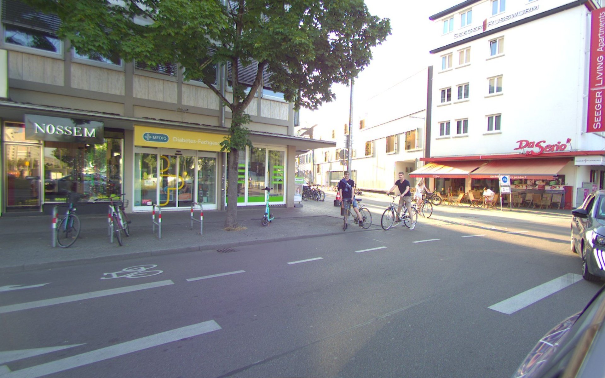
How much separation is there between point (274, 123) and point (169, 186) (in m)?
5.54

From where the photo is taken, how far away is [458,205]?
823 inches

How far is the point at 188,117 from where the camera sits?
42.1 ft

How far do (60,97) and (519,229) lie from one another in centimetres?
1558

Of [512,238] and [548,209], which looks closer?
[512,238]

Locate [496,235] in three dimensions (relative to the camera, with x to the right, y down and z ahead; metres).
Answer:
(5.73, 1.38, 9.04)

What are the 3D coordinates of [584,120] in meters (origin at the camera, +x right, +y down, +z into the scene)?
(18.32, -4.03, 20.01)

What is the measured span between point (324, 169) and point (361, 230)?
1944 inches

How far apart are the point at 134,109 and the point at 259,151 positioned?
310 inches

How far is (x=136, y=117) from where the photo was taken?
992 cm

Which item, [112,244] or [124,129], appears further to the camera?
[124,129]

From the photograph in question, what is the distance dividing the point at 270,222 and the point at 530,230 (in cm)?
837

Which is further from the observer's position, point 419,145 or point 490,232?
point 419,145

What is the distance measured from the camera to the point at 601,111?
19.5m

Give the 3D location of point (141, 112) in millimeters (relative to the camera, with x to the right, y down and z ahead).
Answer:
(-5939, -2662, 11850)

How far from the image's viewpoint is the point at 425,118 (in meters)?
28.5

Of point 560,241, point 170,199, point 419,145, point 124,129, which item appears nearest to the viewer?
point 560,241

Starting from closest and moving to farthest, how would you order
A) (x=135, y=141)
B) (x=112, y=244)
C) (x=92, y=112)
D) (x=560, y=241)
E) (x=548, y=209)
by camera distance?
(x=112, y=244) < (x=560, y=241) < (x=92, y=112) < (x=135, y=141) < (x=548, y=209)

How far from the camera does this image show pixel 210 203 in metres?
13.7

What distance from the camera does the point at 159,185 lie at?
12.3 metres

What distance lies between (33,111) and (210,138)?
505cm

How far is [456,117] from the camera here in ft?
86.6

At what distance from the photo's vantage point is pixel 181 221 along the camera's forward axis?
10.0m
